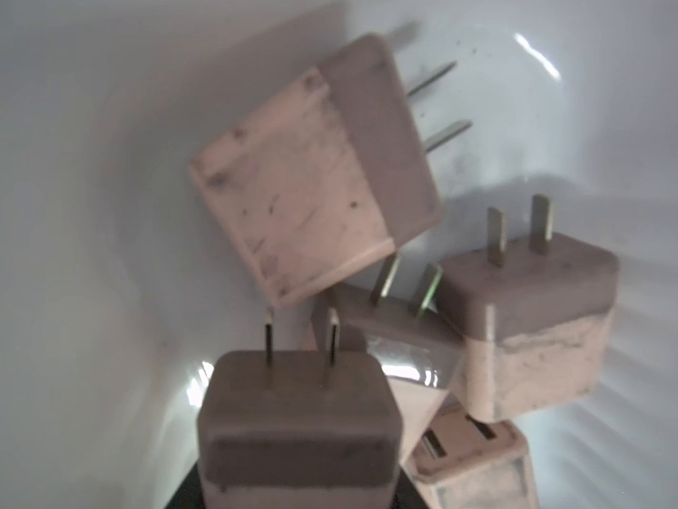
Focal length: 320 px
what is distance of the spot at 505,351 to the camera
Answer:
9.3 cm.
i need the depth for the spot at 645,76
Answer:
8.8 cm.
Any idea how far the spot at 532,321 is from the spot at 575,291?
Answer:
1.2 cm.
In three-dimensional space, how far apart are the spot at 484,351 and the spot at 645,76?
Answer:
7.1 cm.
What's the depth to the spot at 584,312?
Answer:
9.4 cm.
